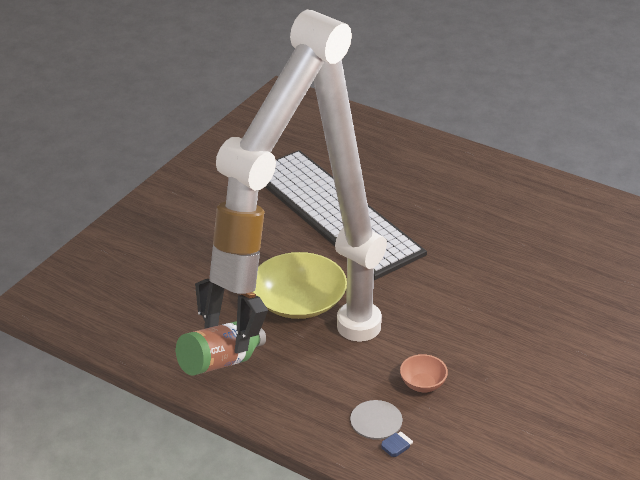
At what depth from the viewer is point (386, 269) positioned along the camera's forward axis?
2503 millimetres

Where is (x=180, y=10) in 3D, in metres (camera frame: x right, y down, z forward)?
(-0.534, -0.879, 4.975)

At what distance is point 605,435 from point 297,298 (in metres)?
0.627

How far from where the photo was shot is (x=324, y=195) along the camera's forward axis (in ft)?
8.811

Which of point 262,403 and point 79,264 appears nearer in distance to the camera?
point 262,403

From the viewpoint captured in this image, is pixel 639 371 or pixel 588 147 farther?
pixel 588 147

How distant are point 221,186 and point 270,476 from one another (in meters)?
0.800

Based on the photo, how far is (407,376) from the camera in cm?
227.9

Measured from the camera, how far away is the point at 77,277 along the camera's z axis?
8.223 ft

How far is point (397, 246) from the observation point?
2.553 meters

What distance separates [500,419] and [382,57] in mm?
2668

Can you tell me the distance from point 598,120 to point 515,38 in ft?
1.945

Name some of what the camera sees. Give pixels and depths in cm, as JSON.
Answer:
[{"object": "plug", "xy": [396, 444], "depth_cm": 215.2}, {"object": "coaster", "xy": [376, 419], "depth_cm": 220.6}]

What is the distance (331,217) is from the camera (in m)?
2.627

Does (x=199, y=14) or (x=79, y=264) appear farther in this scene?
(x=199, y=14)

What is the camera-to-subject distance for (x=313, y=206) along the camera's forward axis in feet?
8.714

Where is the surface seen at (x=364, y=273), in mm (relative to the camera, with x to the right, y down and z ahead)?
(78, 59, 2282)

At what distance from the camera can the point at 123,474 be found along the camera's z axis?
10.330ft
